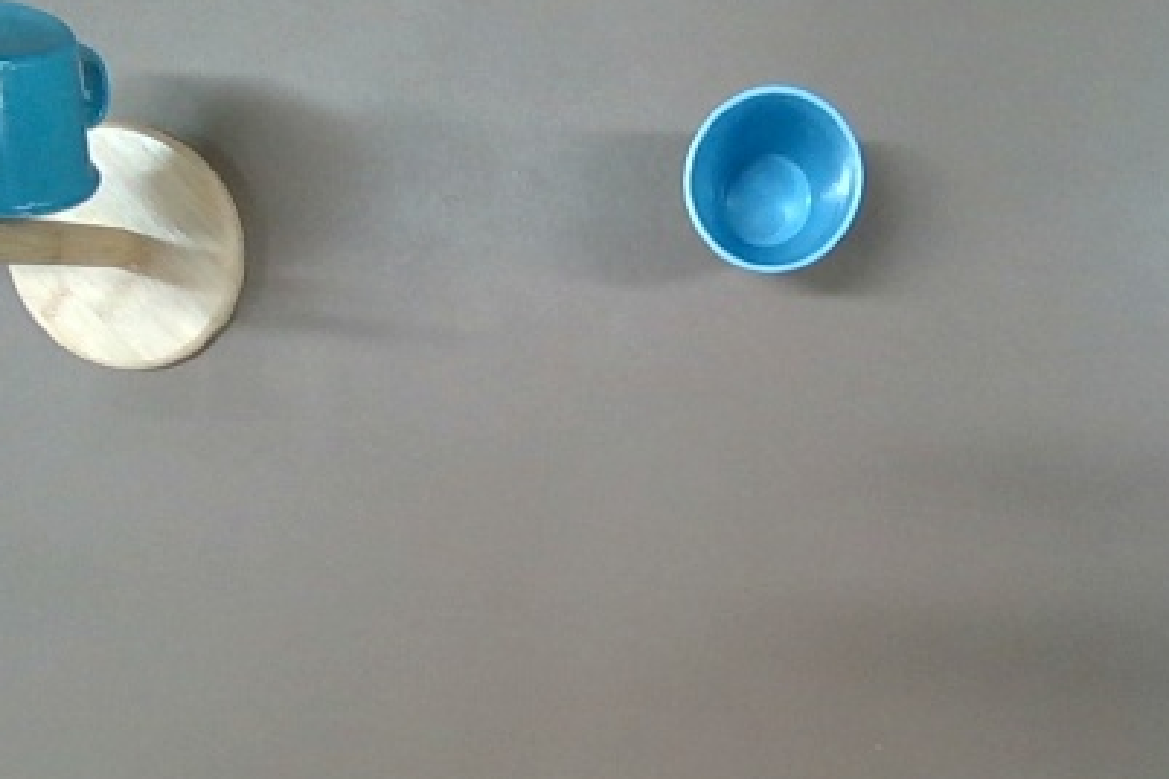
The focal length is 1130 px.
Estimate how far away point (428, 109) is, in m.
0.595
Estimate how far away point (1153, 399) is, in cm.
60.4
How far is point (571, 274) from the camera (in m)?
0.608
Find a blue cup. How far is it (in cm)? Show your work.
Location: (7, 97)
Opposite edges: (5, 4), (5, 216)
Span in pixels = 216 − 4 = 212 px
True span ≈ 8.8 cm
Depth = focal length × true span / span in pixels = 1130 × 8.8 / 212 = 46.9 cm
